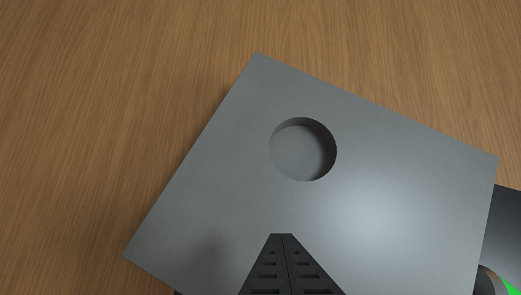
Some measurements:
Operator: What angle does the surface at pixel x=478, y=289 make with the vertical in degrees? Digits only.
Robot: 0
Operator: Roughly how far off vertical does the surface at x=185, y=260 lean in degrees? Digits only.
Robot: 90
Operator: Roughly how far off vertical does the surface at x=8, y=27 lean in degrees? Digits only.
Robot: 90
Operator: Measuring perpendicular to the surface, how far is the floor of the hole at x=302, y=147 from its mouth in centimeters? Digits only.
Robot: 1.7
